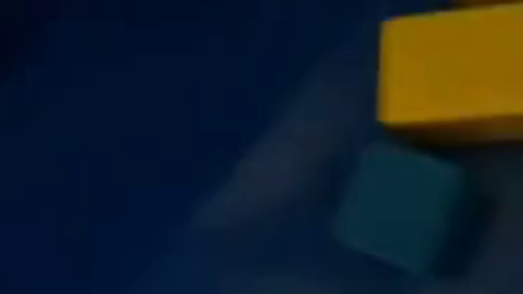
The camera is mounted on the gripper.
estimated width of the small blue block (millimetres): 37
